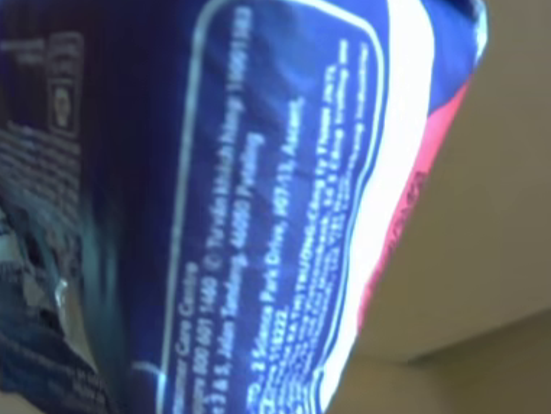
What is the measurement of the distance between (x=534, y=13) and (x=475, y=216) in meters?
0.191

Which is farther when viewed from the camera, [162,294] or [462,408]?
[462,408]

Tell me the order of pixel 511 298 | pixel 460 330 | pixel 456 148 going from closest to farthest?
pixel 456 148, pixel 511 298, pixel 460 330

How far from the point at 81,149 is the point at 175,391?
1.39 inches

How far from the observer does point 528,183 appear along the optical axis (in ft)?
1.205

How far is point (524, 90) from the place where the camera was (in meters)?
0.282

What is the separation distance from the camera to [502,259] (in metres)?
0.479

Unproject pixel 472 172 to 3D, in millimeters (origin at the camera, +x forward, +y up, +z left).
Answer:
(342, 24, -134)

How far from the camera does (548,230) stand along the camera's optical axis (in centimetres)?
44.5

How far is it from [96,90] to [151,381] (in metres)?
0.039

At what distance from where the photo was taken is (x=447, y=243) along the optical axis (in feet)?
1.409

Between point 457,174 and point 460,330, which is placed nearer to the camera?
point 457,174

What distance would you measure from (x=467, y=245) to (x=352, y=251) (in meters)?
0.405

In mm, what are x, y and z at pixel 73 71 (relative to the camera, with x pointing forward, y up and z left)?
(62, 19, 28)

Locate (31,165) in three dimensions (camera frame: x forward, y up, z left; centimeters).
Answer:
(7.6, 0.7, 4.2)

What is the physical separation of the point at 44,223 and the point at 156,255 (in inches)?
1.35

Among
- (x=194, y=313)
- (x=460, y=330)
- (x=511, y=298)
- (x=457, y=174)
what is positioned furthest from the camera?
(x=460, y=330)

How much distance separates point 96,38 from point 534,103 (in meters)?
0.294

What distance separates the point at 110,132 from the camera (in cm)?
5.9

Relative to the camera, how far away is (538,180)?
1.201 feet

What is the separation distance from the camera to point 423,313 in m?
0.562

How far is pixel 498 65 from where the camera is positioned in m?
0.261

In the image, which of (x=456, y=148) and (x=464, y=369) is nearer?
(x=456, y=148)
